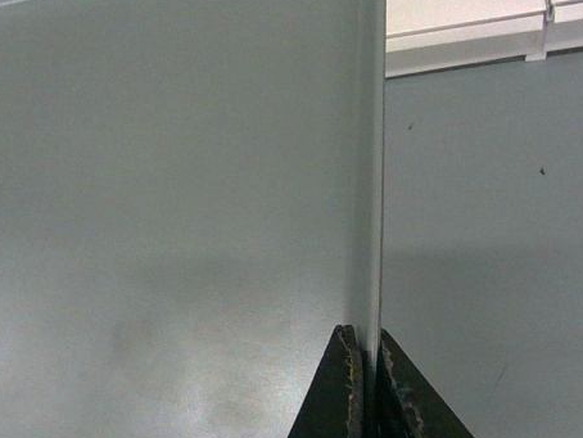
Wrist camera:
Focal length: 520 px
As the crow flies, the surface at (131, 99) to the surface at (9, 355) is 76 mm.
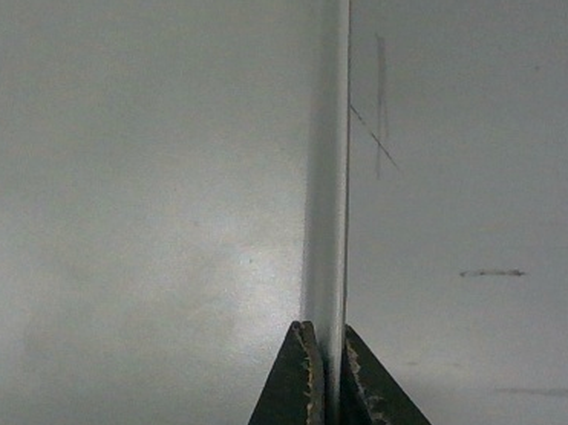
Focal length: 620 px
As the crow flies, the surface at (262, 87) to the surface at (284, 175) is 21 mm.
